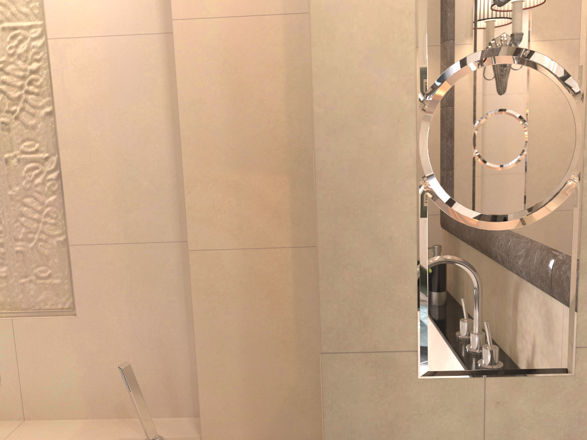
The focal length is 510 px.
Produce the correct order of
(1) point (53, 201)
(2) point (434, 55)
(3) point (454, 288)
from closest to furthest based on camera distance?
(2) point (434, 55) → (3) point (454, 288) → (1) point (53, 201)

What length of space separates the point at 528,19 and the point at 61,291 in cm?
157

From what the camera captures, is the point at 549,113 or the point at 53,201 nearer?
the point at 549,113

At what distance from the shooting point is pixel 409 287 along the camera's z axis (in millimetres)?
686

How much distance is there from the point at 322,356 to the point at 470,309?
8.3 inches

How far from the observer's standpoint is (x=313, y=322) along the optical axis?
1489mm

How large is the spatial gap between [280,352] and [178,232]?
494 millimetres

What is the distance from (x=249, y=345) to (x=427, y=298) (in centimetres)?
92

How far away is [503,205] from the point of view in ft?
2.17

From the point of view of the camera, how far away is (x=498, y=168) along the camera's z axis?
654 mm

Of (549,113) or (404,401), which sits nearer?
(549,113)

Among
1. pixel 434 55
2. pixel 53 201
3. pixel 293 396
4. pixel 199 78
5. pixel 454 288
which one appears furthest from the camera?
pixel 53 201

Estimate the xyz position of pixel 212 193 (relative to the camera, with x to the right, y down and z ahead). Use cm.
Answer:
(-23, -7, 144)

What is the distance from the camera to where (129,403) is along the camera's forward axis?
5.60 ft

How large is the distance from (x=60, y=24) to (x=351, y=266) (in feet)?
4.37

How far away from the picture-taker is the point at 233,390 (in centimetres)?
153

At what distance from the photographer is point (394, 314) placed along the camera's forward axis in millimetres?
692

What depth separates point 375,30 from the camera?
64 cm

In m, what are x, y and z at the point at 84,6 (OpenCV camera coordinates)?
(-0.63, -0.64, 1.53)

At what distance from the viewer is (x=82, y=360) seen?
5.55 feet

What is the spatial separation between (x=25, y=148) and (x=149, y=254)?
1.71 ft

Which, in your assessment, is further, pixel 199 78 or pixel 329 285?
pixel 199 78

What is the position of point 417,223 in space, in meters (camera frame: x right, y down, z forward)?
(0.16, 0.00, 0.67)
